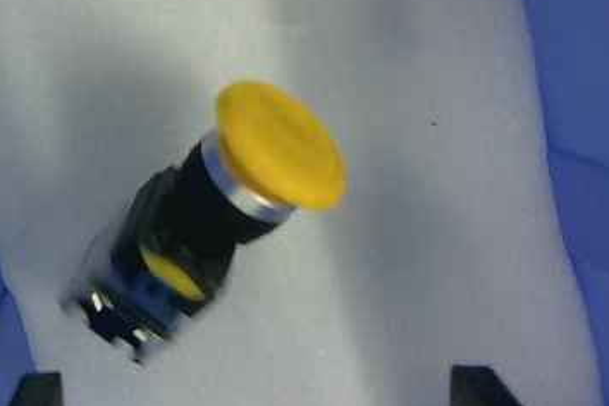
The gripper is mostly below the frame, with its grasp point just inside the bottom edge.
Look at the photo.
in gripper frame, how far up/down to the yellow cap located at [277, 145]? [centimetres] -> 5 centimetres up.
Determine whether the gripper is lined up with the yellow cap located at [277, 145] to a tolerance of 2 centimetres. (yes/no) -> no
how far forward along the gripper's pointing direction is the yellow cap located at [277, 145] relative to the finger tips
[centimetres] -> 3 centimetres forward.
